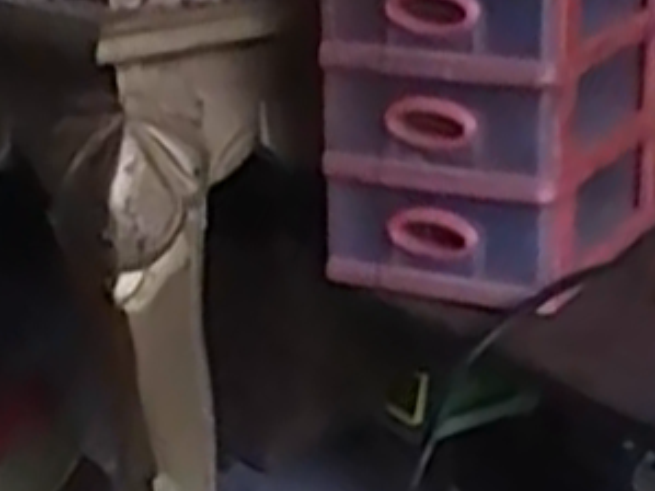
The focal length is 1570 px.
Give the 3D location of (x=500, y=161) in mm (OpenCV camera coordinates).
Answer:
(81, -40, 737)

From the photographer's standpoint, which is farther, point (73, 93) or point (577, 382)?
point (73, 93)

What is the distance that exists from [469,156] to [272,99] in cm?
13.2

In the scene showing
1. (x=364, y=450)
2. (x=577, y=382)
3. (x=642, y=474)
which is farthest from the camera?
(x=364, y=450)

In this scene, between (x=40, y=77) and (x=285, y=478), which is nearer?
(x=40, y=77)

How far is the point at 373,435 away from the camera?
996mm

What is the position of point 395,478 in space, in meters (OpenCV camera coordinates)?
(0.043, 0.146, 0.984)

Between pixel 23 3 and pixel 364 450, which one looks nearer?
pixel 23 3

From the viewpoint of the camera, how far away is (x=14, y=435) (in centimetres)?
113.8

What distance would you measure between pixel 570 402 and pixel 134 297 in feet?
0.794

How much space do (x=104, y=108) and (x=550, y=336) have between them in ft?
0.821

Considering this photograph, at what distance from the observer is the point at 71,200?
815 millimetres

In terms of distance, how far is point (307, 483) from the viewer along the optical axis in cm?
103.0

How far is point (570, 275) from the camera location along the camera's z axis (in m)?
0.746

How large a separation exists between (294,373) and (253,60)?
0.913 ft

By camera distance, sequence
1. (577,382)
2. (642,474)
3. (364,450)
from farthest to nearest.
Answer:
(364,450) > (642,474) > (577,382)

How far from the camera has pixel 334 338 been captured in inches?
39.78

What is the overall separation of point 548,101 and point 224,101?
0.601 feet

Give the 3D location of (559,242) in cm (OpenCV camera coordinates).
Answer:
(11.1, -0.2, 74.8)

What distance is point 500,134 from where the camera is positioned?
73.3 cm

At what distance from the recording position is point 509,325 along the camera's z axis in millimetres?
740

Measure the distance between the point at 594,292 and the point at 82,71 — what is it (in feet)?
0.912

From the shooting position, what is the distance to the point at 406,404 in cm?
83.1
